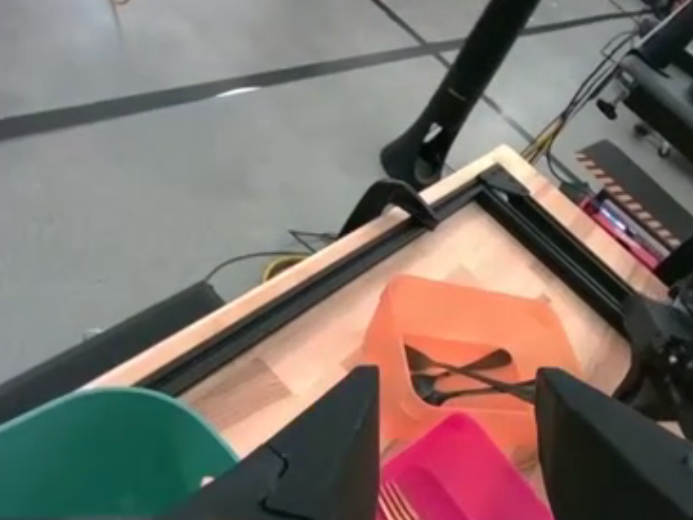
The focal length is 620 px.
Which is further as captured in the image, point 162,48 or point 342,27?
point 342,27

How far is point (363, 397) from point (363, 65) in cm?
283.7

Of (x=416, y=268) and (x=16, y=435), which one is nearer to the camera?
(x=16, y=435)

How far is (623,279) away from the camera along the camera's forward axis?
2.587ft

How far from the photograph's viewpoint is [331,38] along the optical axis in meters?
2.82

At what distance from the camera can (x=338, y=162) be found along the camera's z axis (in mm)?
2213

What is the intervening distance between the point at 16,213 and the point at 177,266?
15.07 inches

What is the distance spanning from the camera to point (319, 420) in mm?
81

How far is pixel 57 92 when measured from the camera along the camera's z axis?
1.88 m

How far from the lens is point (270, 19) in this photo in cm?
270.9

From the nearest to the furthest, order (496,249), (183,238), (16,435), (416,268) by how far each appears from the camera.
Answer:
(16,435) → (416,268) → (496,249) → (183,238)

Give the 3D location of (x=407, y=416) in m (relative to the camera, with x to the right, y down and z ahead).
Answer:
(0.046, 0.117, 0.453)

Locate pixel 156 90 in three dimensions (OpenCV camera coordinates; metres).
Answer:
(-0.606, -0.547, 2.072)

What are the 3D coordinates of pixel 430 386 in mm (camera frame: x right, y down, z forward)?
(74, 110, 529)

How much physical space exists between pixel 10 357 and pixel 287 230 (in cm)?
81.5

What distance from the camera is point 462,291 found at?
0.55 metres

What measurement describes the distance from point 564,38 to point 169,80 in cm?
323.1

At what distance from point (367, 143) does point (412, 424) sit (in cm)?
200.9

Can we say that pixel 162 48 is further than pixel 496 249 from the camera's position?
Yes

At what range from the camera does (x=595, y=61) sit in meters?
4.29

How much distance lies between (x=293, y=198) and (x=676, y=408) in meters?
1.58

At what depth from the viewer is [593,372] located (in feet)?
2.13

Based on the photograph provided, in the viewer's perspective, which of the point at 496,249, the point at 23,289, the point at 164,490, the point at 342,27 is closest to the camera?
the point at 164,490
